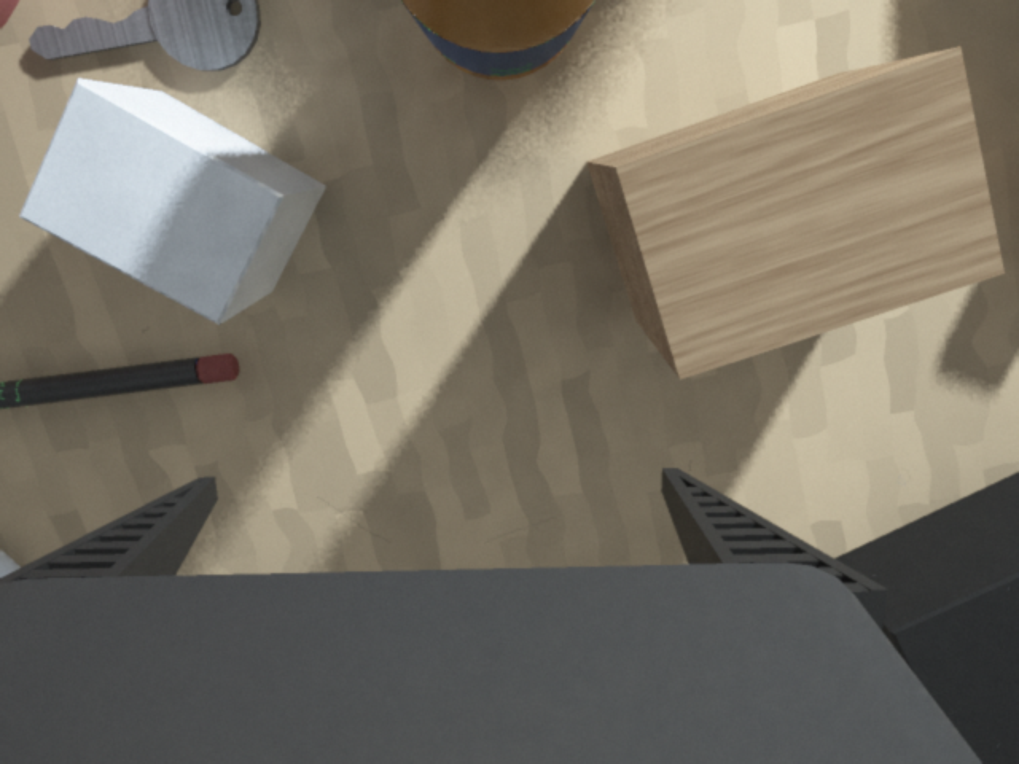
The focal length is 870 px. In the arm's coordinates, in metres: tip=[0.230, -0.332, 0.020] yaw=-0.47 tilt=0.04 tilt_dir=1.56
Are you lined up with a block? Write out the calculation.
Block: at (169, 198)
Spot straight below the gripper: (460, 374)
Error right in the image ≈ -0.058 m
Error up in the image ≈ 0.052 m
Image right, in the arm's axes = (cos(yaw), sin(yaw)) = (cos(-0.47), sin(-0.47)) = (0.892, -0.453)
Image up, in the arm's axes = (-sin(yaw), cos(yaw)) = (0.453, 0.892)
Move = error right * image right + error up * image up = -0.058 * (0.892, -0.453) + 0.052 * (0.453, 0.892) = (-0.028, 0.073) m
New position = tip + move = (0.230, -0.332) + (-0.028, 0.073) = (0.202, -0.259) m
Distance to move = sqrt((-0.028)^2 + 0.073^2) = 0.078 m
Lined up (within 0.02 m)? 0.078 >= 0.02, so no
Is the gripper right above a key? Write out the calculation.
Key: at (167, 24)
Spot straight below the gripper: (460, 374)
Error right in the image ≈ -0.070 m
Error up in the image ≈ 0.091 m
Image right, in the arm's axes = (cos(yaw), sin(yaw)) = (cos(-0.47), sin(-0.47)) = (0.892, -0.453)
Image up, in the arm's axes = (-sin(yaw), cos(yaw)) = (0.453, 0.892)
Move = error right * image right + error up * image up = -0.070 * (0.892, -0.453) + 0.091 * (0.453, 0.892) = (-0.021, 0.113) m
New position = tip + move = (0.230, -0.332) + (-0.021, 0.113) = (0.209, -0.219) m
Distance to move = sqrt((-0.021)^2 + 0.113^2) = 0.115 m
Lined up (within 0.02 m)? 0.115 >= 0.02, so no
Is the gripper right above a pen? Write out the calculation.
Pen: at (118, 381)
Spot straight below the gripper: (460, 374)
Error right in the image ≈ -0.092 m
Error up in the image ≈ 0.002 m
Image right, in the arm's axes = (cos(yaw), sin(yaw)) = (cos(-0.47), sin(-0.47)) = (0.892, -0.453)
Image up, in the arm's axes = (-sin(yaw), cos(yaw)) = (0.453, 0.892)
Move = error right * image right + error up * image up = -0.092 * (0.892, -0.453) + 0.002 * (0.453, 0.892) = (-0.081, 0.043) m
New position = tip + move = (0.230, -0.332) + (-0.081, 0.043) = (0.149, -0.289) m
Distance to move = sqrt((-0.081)^2 + 0.043^2) = 0.092 m
Lined up (within 0.02 m)? 0.092 >= 0.02, so no
